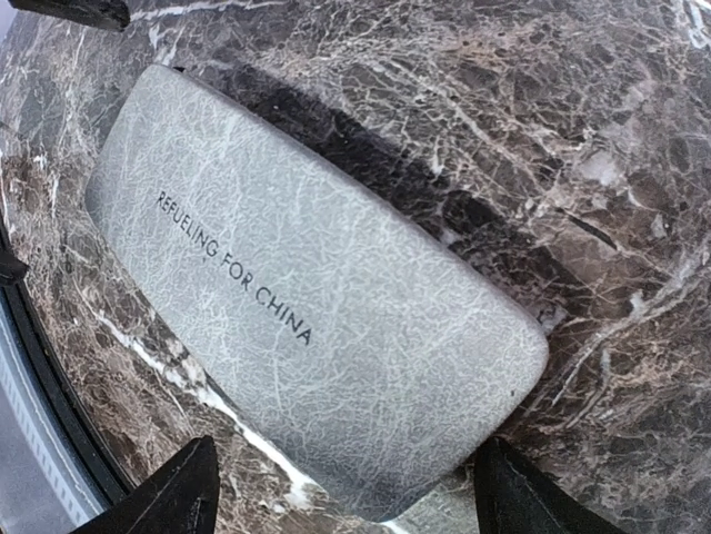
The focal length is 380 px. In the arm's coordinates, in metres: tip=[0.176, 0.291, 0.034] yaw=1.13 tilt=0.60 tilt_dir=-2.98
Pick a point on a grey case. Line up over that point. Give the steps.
Grey case: at (367, 350)
Spot straight below the gripper: (346, 461)
Error right in the picture ≈ 0.010 m
Error up in the picture ≈ 0.033 m
Picture right, in the arm's axes = (cos(yaw), sin(yaw)) = (cos(1.13), sin(1.13)) = (0.427, 0.904)
Picture up, in the arm's axes = (-sin(yaw), cos(yaw)) = (-0.904, 0.427)
Move = error right * picture right + error up * picture up = 0.010 * (0.427, 0.904) + 0.033 * (-0.904, 0.427) = (-0.026, 0.023) m
Goal = tip + move = (0.176, 0.291) + (-0.026, 0.023) = (0.150, 0.314) m
Distance to move = sqrt((-0.026)^2 + 0.023^2) = 0.035 m
Lined up before moving (within 0.02 m)? 0.035 >= 0.02, so no
